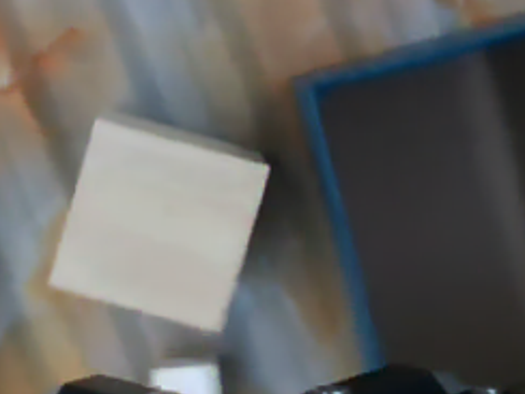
- width of the square block at (171,184): 62 mm
- the square block at (171,184) camera range: 330 mm
